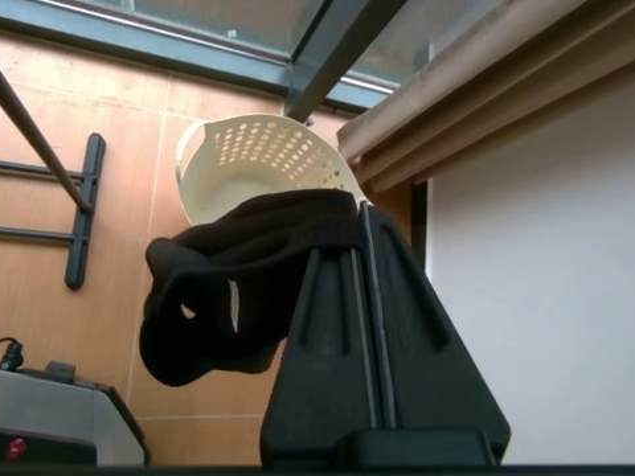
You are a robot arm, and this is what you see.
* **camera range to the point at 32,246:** 108.7 cm
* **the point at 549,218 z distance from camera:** 97.4 cm
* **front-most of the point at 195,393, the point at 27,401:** the point at 27,401
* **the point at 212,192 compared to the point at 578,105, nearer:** the point at 578,105
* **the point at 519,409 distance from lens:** 98.7 cm
